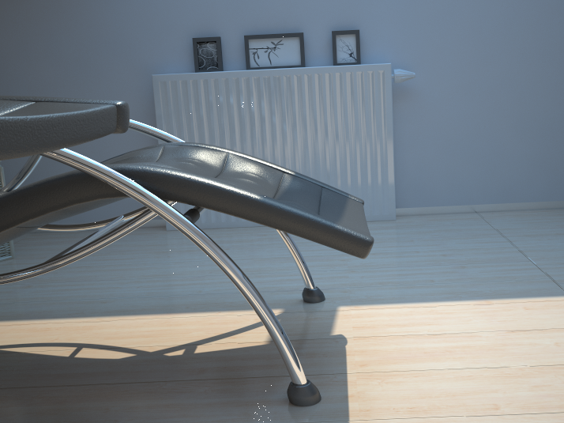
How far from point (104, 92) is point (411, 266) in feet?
6.41

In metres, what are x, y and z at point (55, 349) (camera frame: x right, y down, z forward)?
(-0.64, 0.39, 2.04)

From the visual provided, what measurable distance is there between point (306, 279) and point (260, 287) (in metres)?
0.27

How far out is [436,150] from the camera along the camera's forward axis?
3.65 metres

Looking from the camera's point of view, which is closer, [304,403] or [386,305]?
[304,403]

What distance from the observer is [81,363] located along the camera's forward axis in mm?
1922

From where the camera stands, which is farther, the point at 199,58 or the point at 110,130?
the point at 199,58

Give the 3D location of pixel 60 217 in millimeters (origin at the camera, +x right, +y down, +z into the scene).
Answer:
(-552, 14, 1794)

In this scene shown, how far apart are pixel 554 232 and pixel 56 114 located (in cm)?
269

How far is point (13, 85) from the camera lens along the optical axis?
376 cm

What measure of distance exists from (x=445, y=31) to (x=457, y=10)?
116mm

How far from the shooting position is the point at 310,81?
3520 mm

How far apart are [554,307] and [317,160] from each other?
1.72 m

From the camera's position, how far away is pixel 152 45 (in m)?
3.67

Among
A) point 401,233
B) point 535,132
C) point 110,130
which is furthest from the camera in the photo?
point 535,132

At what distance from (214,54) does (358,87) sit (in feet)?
2.47

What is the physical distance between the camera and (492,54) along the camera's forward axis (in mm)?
3547

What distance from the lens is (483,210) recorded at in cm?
369

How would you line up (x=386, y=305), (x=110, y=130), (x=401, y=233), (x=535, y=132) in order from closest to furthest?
(x=110, y=130)
(x=386, y=305)
(x=401, y=233)
(x=535, y=132)

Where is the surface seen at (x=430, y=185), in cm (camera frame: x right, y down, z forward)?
(79, -14, 369)

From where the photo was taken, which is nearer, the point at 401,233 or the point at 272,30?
the point at 401,233

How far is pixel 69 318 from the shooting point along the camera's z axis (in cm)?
233

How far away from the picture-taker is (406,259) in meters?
2.79
